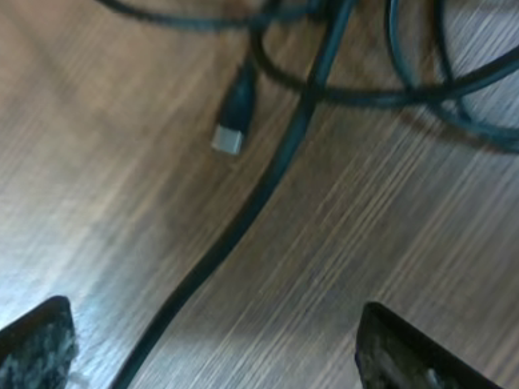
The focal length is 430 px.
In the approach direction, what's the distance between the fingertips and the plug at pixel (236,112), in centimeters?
6.6 cm
